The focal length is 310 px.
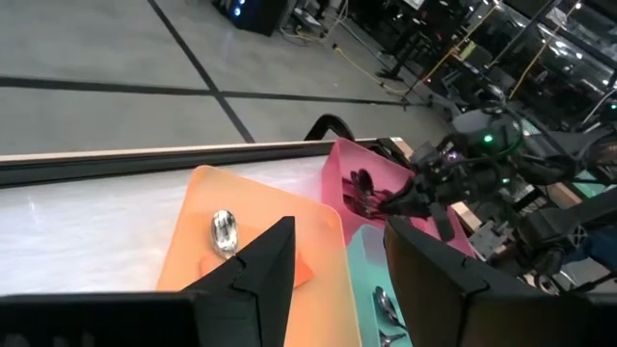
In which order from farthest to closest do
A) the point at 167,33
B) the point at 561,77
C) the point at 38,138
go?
the point at 561,77
the point at 167,33
the point at 38,138

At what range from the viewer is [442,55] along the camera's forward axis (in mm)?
3774

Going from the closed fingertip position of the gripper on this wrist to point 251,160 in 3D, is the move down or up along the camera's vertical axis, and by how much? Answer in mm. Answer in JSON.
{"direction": "up", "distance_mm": 43}

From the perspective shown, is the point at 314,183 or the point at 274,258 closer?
the point at 274,258

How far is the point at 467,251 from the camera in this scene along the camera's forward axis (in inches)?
20.03

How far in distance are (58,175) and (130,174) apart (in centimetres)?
6.7

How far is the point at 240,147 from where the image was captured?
47.0 cm

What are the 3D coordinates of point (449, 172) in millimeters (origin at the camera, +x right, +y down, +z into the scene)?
(204, -7, 459)

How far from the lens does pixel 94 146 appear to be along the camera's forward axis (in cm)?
133.6

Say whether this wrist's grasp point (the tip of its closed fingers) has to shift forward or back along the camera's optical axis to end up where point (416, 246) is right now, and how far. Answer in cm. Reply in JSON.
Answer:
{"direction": "back", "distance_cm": 2.9}

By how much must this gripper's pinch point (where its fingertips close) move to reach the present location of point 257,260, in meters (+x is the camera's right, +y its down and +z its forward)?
(-0.022, 0.000, -0.038)

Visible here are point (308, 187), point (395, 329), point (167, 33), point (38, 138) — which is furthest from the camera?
point (167, 33)

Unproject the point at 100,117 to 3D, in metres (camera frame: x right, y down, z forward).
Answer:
(-0.994, -0.280, 1.458)

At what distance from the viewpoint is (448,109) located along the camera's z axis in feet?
14.890

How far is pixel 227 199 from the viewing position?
363 mm

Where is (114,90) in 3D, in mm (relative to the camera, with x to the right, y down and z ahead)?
(-1037, -454, 1625)

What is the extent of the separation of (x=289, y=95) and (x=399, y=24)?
3336mm

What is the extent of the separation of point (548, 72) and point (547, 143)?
4.325m

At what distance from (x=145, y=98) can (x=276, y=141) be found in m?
0.786

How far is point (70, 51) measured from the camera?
65.17 inches

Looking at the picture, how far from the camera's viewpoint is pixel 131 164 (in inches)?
13.87

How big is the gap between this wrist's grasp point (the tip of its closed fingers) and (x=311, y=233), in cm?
30.2

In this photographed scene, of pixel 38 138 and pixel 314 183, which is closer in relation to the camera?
pixel 314 183

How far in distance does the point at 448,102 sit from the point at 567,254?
4.458m

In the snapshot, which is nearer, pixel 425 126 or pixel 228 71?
pixel 228 71

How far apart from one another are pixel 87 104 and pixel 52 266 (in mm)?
1533

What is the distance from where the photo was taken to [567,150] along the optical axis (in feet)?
1.451
